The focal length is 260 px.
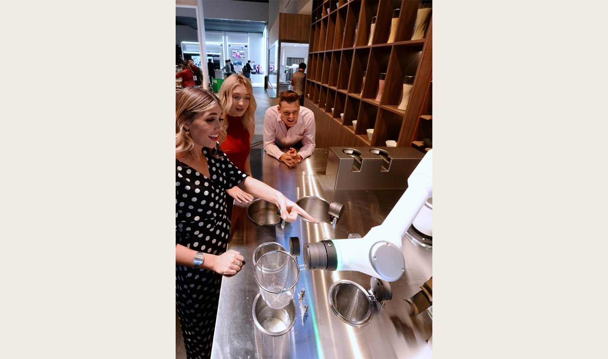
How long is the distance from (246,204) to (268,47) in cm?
1335

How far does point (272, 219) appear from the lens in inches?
59.0

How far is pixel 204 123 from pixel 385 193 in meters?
1.17

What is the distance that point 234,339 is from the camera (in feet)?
2.55

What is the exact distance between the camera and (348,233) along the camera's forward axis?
1278 mm

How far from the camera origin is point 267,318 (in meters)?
0.88

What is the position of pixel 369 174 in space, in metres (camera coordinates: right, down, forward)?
(0.43, -0.03, 1.70)

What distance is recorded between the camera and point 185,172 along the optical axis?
3.73 ft

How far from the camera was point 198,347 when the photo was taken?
1.42m

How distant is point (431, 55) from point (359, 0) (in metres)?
2.03

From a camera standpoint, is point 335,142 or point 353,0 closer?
point 353,0

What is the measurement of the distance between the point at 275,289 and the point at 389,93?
230cm

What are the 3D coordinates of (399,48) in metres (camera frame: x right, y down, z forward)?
(0.88, -1.21, 2.39)

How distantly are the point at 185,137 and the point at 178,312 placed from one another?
0.94 metres

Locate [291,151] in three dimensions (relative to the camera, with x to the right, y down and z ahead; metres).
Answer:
(-0.11, -0.24, 2.22)

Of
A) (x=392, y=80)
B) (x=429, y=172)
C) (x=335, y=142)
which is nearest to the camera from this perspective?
(x=429, y=172)

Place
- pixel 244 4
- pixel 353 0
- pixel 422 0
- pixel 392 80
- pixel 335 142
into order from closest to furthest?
1. pixel 422 0
2. pixel 392 80
3. pixel 353 0
4. pixel 335 142
5. pixel 244 4

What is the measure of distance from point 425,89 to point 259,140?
430cm

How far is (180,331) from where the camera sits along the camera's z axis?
191 cm

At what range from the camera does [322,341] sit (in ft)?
2.57

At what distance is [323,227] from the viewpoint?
1.30m

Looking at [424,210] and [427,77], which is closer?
[424,210]

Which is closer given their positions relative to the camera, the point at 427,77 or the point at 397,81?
the point at 427,77
